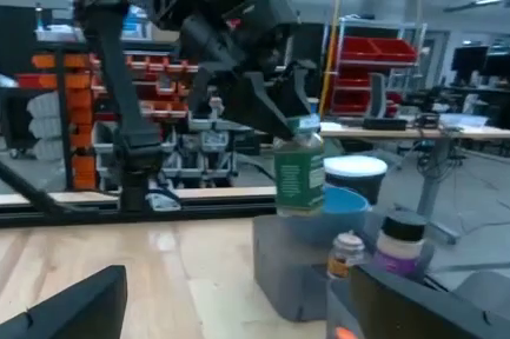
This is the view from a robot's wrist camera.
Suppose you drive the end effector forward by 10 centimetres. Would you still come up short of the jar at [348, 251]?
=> Yes
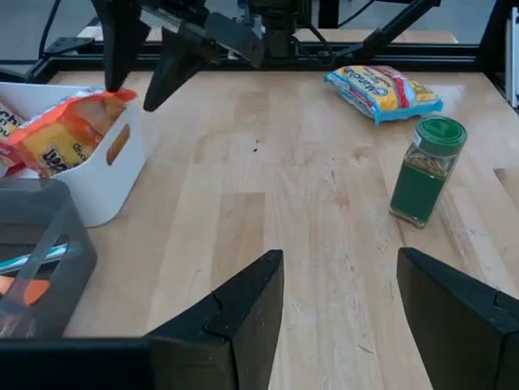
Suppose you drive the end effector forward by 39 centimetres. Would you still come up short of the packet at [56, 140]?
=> No
